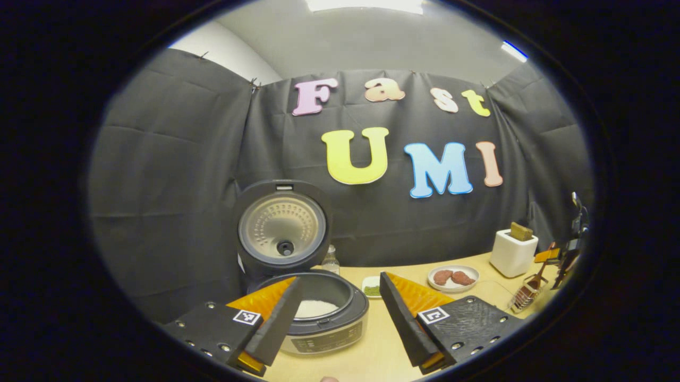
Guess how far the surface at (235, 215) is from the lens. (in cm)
around 30.7 cm
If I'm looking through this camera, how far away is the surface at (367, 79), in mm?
around 880 mm
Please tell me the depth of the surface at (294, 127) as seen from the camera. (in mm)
around 908 mm
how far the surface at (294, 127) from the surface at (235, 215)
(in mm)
around 781 mm
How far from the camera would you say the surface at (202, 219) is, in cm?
around 60.5 cm
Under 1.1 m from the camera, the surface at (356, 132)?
yes
